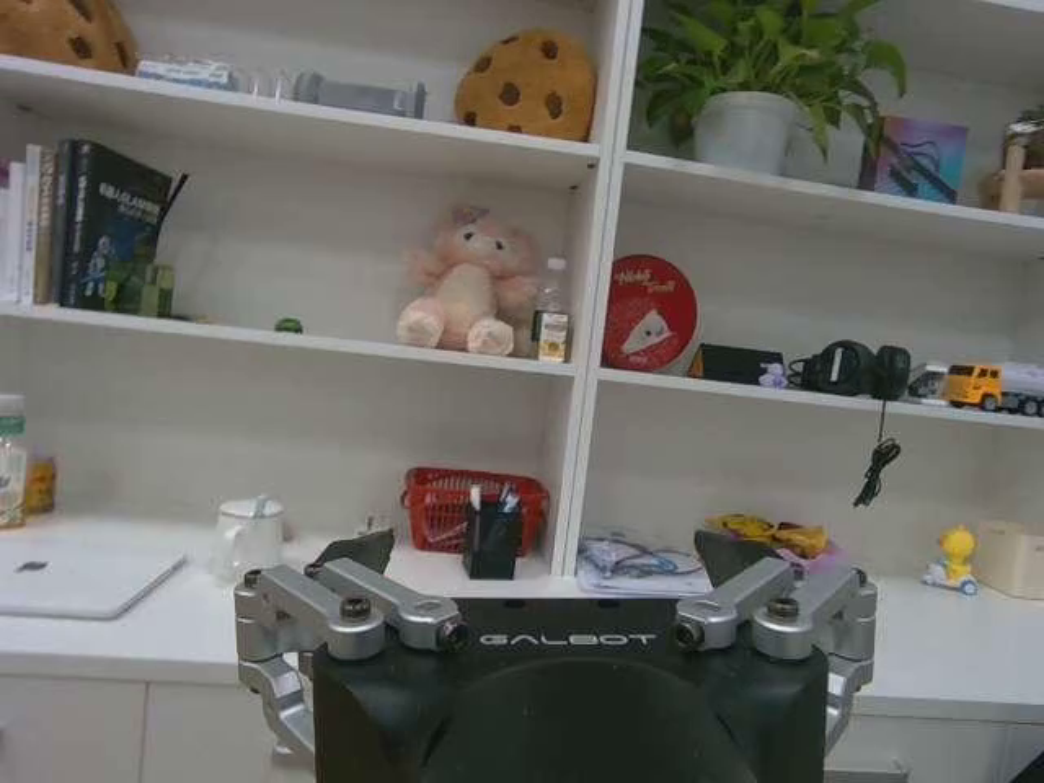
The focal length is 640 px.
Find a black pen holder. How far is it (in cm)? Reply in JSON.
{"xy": [491, 542], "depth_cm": 99.3}
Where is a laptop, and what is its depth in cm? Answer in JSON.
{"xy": [74, 579], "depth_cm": 80.3}
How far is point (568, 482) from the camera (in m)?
1.041
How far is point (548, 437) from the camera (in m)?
1.204
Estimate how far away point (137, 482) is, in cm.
119.6
